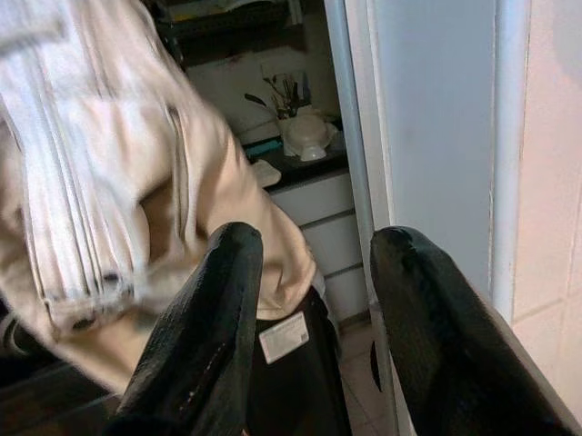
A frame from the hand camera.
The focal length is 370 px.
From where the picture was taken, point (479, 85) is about 8.9 inches away.
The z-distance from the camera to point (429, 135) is 11.2 inches.
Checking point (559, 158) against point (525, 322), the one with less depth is point (559, 158).
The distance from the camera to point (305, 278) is 17.9 inches.
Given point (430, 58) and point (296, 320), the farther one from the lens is point (296, 320).
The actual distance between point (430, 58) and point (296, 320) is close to 13.0 inches.
